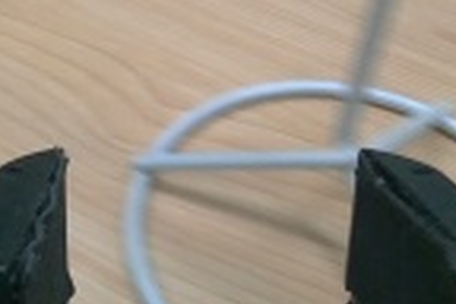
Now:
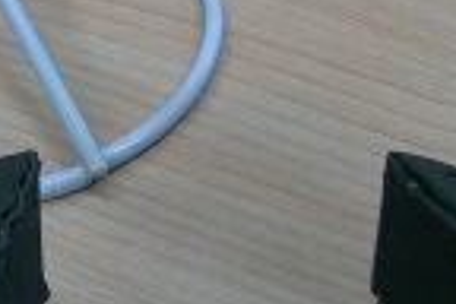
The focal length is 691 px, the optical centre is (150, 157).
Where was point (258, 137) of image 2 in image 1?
out of view
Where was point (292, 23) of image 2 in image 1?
out of view
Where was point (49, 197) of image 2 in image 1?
out of view
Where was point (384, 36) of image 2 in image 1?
out of view
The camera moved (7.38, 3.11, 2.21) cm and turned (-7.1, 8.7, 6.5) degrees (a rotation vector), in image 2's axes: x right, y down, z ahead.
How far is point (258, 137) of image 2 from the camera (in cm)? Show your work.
Same point in image 1: out of view, so can't triangulate
Estimated depth: about 18.2 cm
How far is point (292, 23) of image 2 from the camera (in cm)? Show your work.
Same point in image 1: out of view, so can't triangulate
Estimated depth: about 20.9 cm
